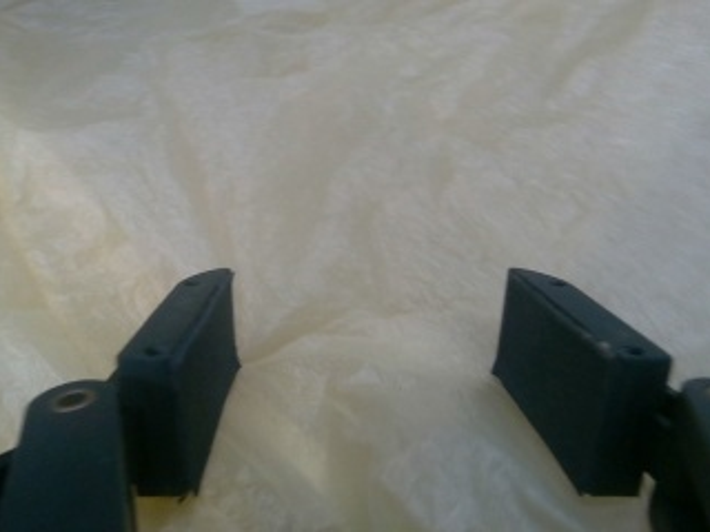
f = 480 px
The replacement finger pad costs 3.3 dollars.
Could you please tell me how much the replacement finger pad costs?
The replacement finger pad costs 3.3 dollars.

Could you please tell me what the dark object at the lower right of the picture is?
It looks like one of the gripper's dark fingers.

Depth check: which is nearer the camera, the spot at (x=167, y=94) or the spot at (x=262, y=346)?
That would be the spot at (x=262, y=346).

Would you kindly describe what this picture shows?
Two dark gripper fingers are held open in front of a wrinkled, cream-coloured surface that fills the background.

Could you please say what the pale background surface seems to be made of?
Thin, crinkled plastic or fabric

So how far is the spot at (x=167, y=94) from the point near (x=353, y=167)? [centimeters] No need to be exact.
roughly 7 centimetres

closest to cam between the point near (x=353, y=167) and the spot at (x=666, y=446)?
The spot at (x=666, y=446) is closer to the camera.

